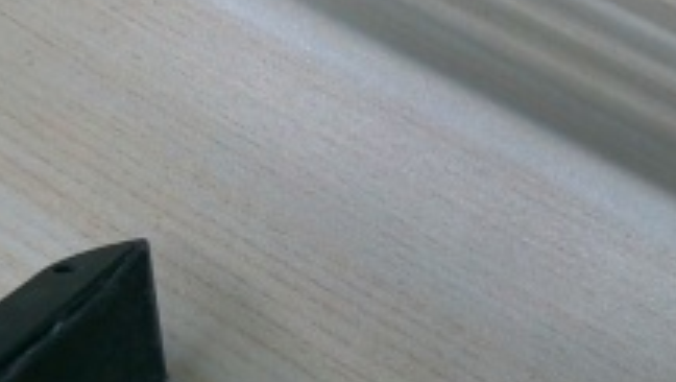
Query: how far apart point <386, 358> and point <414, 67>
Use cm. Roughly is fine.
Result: Somewhere around 5 cm.
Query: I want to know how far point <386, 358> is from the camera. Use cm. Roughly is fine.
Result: 10 cm, roughly.
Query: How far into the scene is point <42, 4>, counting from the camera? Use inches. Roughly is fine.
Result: It's 5 in away.
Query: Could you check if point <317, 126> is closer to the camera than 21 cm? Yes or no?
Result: yes
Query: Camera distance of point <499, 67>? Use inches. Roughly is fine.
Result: It's about 4 in away.
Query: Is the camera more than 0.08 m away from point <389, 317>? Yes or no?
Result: yes
